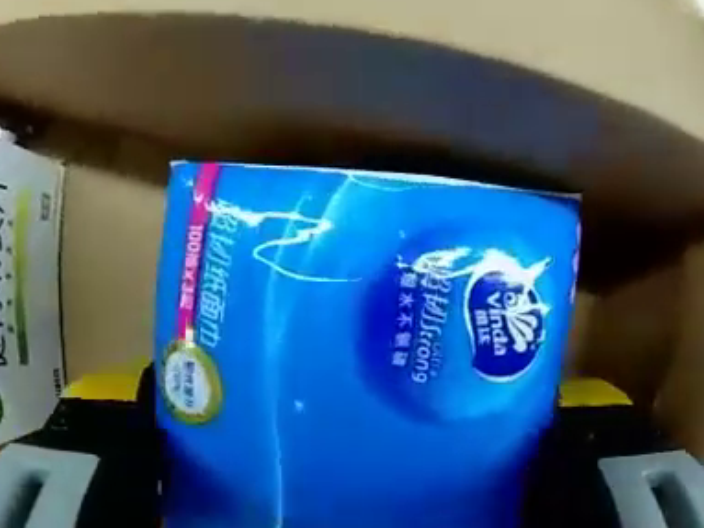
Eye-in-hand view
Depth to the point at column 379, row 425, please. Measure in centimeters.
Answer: 6.7
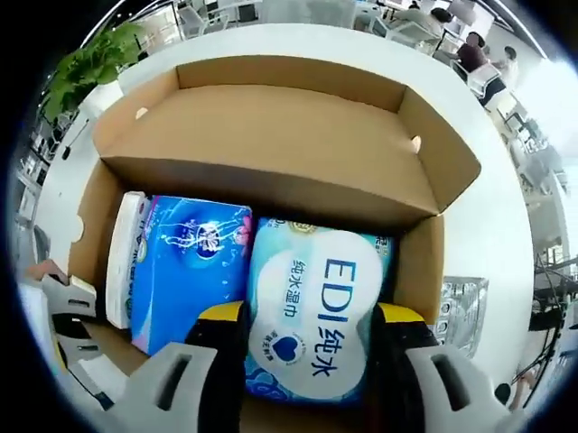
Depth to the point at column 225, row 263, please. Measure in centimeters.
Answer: 10.4
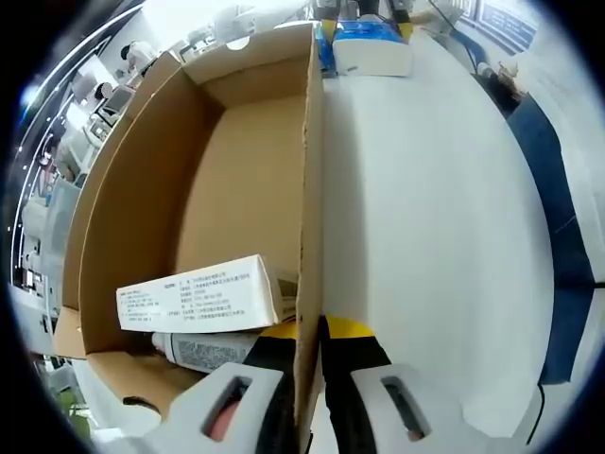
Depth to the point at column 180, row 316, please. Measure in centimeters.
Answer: 7.0
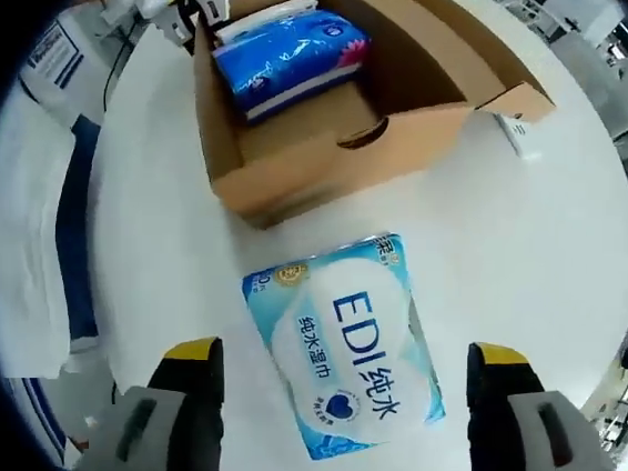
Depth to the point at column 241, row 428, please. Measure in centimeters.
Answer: 15.6
